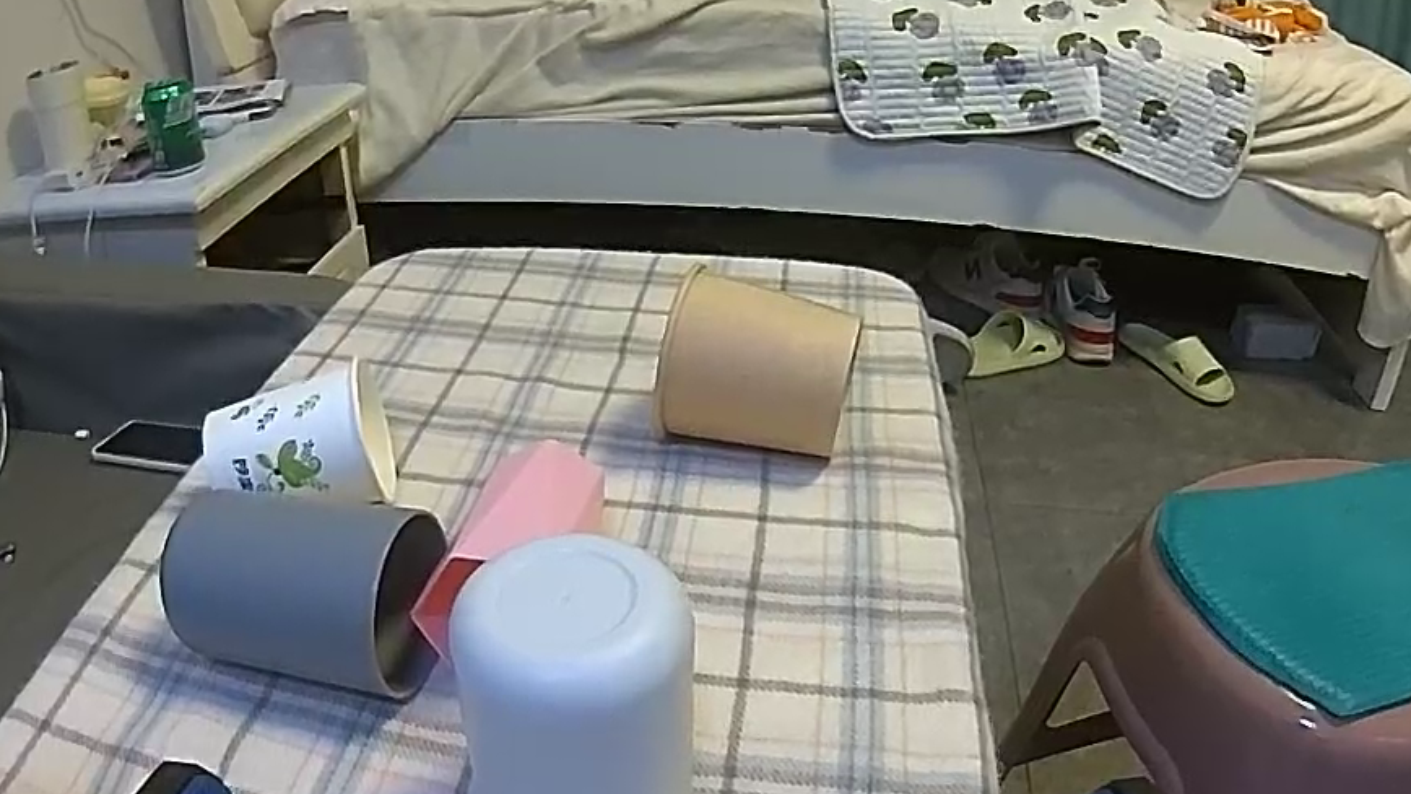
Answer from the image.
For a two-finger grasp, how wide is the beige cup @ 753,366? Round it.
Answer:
9 centimeters.
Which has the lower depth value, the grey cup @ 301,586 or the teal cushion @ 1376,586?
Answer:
The grey cup.
